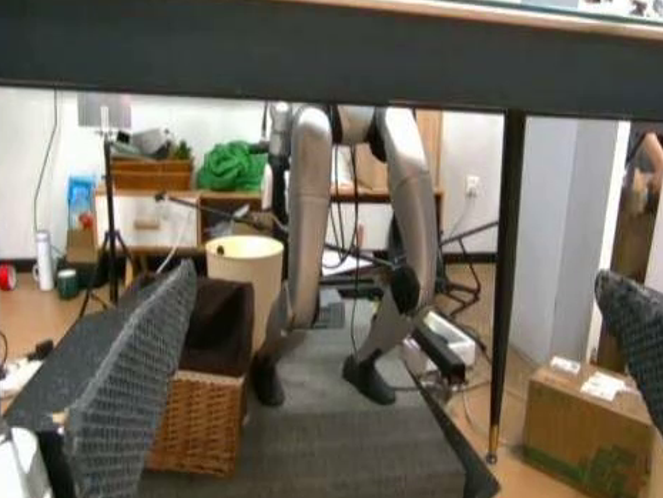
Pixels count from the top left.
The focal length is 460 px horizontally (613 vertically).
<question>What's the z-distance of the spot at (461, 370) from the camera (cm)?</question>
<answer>approx. 144.9 cm</answer>
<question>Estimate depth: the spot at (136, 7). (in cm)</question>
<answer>approx. 25.0 cm</answer>
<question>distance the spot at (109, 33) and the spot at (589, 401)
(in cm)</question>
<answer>approx. 126.1 cm</answer>
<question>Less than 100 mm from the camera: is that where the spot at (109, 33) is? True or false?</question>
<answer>false</answer>
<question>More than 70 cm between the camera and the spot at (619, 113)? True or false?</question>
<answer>false</answer>
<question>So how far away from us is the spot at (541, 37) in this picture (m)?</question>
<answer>approx. 0.293 m</answer>
